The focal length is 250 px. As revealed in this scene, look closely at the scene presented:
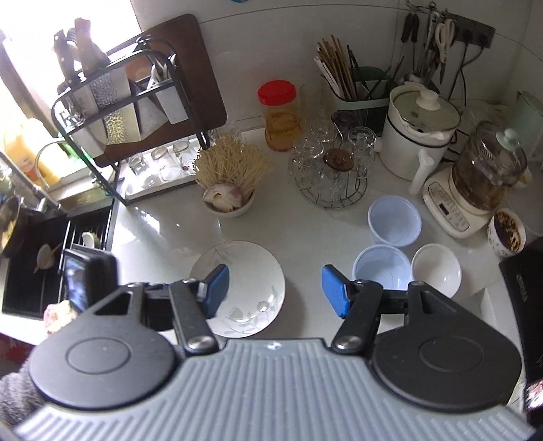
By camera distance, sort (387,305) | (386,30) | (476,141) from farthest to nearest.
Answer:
1. (386,30)
2. (476,141)
3. (387,305)

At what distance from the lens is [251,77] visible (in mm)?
558

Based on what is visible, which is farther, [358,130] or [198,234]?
[198,234]

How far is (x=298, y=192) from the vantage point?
0.58 metres

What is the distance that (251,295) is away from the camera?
0.45 m

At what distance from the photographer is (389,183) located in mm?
563

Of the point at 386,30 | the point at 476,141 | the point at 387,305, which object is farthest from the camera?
the point at 386,30

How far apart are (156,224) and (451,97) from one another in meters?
1.02

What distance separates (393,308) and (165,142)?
2.009 feet

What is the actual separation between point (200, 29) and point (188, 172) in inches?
14.27

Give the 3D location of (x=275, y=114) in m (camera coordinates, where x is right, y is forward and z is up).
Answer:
(0.003, 0.569, 0.225)

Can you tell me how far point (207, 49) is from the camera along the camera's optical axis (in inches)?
18.60

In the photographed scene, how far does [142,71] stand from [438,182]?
698 mm

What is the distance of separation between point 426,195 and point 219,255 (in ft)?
1.56

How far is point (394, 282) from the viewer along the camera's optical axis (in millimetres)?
435

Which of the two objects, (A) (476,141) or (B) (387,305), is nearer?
(B) (387,305)

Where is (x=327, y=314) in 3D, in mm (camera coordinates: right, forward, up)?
(100, 424, -199)

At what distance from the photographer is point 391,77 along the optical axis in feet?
1.77

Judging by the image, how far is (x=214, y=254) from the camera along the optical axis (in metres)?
0.47

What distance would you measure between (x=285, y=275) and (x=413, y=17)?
667 millimetres

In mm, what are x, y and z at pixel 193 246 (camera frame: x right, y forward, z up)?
(-179, 529, -87)

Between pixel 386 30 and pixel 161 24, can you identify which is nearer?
pixel 161 24

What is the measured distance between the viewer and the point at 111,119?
0.41 metres
